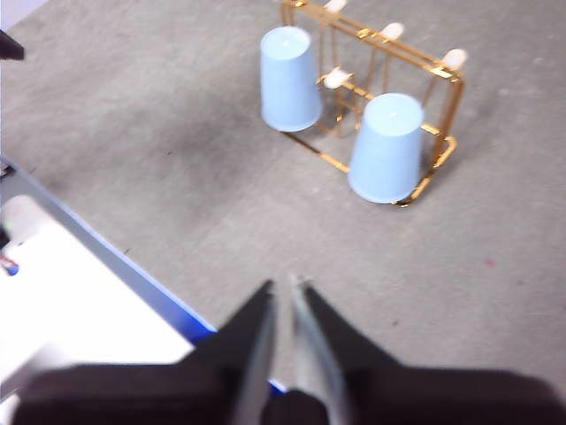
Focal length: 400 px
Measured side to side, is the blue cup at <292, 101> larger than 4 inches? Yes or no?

no

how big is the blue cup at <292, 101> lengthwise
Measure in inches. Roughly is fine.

approximately 5 inches

